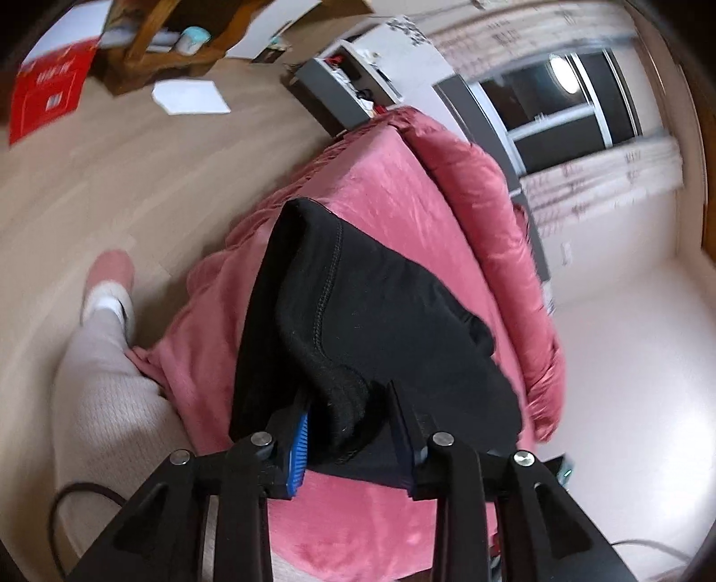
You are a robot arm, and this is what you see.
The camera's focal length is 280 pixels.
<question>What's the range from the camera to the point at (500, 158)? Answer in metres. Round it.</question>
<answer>Looks like 1.47 m.</answer>
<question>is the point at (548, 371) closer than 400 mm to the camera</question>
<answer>No.</answer>
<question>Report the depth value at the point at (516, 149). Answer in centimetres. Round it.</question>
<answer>154 cm.</answer>
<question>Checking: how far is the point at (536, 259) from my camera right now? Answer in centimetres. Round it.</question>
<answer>Its depth is about 193 cm.</answer>
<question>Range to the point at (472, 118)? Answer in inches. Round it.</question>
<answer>The camera is 52 in from the point at (472, 118).</answer>
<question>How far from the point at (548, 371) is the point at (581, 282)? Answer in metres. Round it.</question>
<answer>I'd say 1.83 m.</answer>
